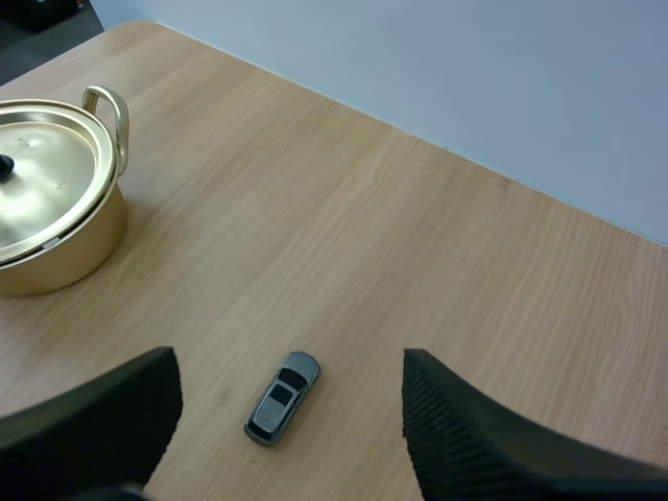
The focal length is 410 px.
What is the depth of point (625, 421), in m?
0.29
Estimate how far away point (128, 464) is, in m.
0.09
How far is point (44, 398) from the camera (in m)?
0.29
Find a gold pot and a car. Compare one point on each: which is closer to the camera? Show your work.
Gold pot: pixel (64, 213), depth ≈ 29.0 cm
Car: pixel (265, 427), depth ≈ 26.2 cm
Comparison: 26.2 < 29.0
Closer: car
